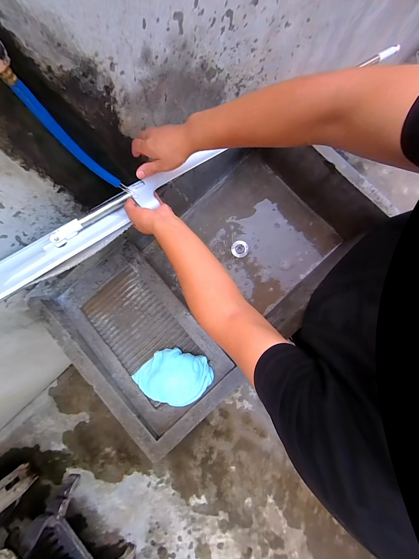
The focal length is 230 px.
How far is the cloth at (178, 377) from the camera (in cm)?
56.4
